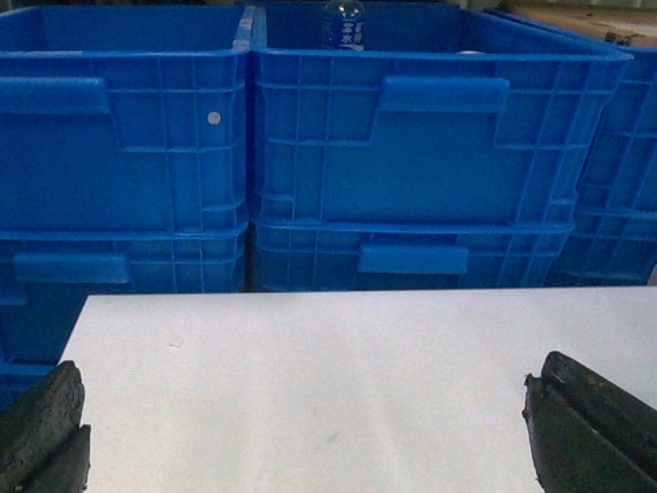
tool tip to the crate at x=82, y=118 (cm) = 39
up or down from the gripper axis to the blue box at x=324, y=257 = down
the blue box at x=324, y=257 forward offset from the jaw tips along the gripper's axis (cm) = 38
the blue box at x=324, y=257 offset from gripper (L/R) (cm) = right by 6
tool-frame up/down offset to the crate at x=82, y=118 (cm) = down by 5
